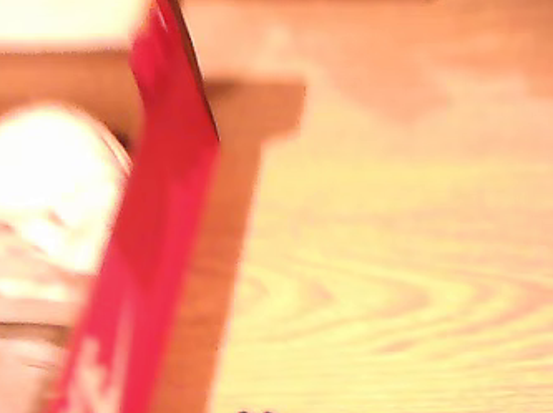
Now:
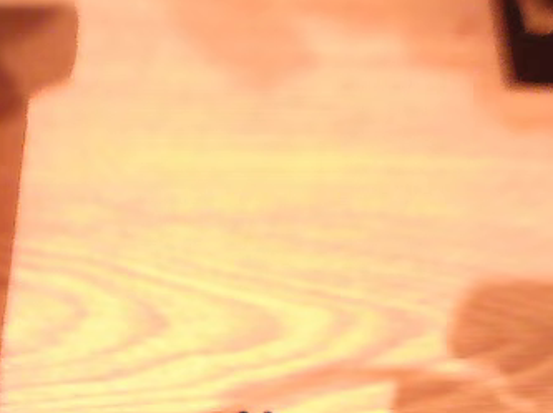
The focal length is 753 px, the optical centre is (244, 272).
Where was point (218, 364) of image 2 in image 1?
[377, 327]
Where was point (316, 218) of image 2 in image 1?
[456, 215]
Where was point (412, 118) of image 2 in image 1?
[536, 137]
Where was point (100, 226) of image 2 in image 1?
[277, 229]
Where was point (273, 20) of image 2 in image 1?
[412, 74]
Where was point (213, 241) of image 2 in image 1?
[369, 236]
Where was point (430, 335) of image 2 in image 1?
out of view
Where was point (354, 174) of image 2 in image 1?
[487, 182]
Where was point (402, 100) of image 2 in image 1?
[526, 124]
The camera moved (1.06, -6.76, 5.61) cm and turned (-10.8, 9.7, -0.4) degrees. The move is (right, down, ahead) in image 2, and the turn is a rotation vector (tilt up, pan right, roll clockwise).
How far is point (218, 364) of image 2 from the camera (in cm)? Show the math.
In image 1: (377, 327)
Lens distortion: small
Without the rotation = (377, 327) rotated by (10.8, -9.7, 0.4) degrees = (248, 185)
Parallax in y = 185 - 364 = -179 px
Pixels from centre = 185 - 272 = -87 px
Depth = (focal length · move down - pixels from centre · move ahead) / parallax = (753 · (-6.76) - (-87) · 5.61) / (-179) = (-5090.28 - (-488.07)) / (-179) = -4602.21 / (-179) = 25.7 cm
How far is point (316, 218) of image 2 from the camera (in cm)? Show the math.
In image 1: (456, 215)
Lens distortion: small
Without the rotation = (456, 215) rotated by (10.8, -9.7, 0.4) degrees = (329, 74)
Parallax in y = 74 - 218 = -144 px
Pixels from centre = 74 - 272 = -198 px
Depth = (focal length · move down - pixels from centre · move ahead) / parallax = (753 · (-6.76) - (-198) · 5.61) / (-144) = (-5090.28 - (-1110.78)) / (-144) = -3979.5 / (-144) = 27.6 cm
